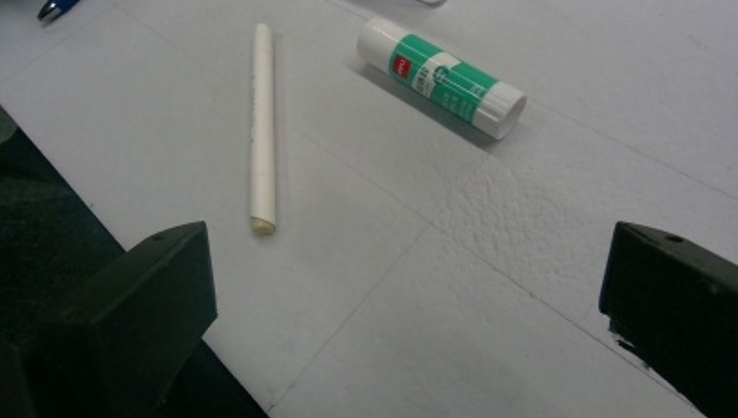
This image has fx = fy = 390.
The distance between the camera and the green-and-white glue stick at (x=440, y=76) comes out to 0.198 meters.
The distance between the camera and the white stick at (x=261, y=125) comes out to 0.216 meters.
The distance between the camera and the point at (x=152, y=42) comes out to 0.278 meters.
